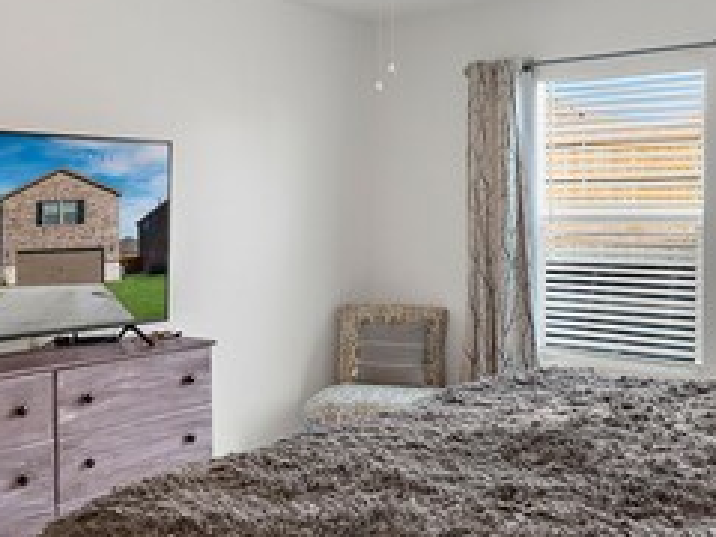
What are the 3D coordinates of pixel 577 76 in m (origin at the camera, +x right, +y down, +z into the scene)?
(1.14, -1.01, 4.63)

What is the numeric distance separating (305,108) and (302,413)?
1681 mm

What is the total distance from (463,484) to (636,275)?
9.80 ft

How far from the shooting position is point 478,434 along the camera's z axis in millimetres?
2234

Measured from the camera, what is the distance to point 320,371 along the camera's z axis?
5.20 m

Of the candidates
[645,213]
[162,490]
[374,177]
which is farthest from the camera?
[374,177]

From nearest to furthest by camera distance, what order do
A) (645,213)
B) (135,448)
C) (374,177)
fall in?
1. (135,448)
2. (645,213)
3. (374,177)

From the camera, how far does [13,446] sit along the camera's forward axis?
3.24 metres

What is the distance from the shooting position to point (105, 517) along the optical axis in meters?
1.65

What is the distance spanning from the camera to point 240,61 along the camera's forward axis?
4.57 metres

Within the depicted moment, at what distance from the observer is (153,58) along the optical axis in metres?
4.15

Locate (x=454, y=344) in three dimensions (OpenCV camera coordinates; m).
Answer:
(0.54, 0.41, 5.07)

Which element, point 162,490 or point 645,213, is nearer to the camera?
point 162,490

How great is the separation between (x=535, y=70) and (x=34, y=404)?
301 cm

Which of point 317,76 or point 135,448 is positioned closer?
point 135,448

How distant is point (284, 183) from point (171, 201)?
0.88 meters

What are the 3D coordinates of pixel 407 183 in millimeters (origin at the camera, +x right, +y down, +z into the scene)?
(286, -508, 5229)

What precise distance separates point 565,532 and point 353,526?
36cm

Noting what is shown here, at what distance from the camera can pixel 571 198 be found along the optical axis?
4751 mm

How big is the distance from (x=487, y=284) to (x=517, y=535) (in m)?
3.31

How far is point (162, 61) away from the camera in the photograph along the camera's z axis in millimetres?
4194

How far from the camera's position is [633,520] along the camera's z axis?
167 cm
